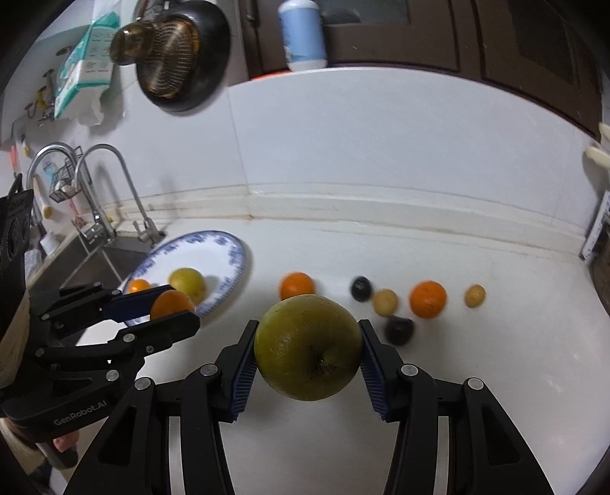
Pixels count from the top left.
Give the pixel coordinates of a large green apple. x=308, y=347
